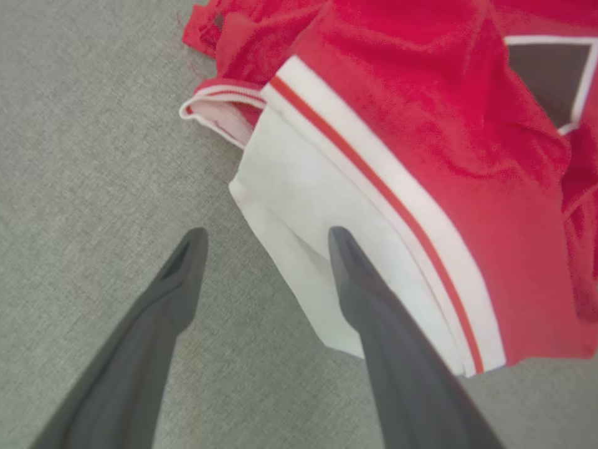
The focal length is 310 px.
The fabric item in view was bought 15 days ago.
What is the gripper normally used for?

It is used for grasping and holding objects.

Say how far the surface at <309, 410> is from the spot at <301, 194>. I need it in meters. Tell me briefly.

Roughly 0.111m.

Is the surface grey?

Yes, it's grey.

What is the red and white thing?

A piece of clothing

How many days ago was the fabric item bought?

The fabric item was bought 15 days ago.

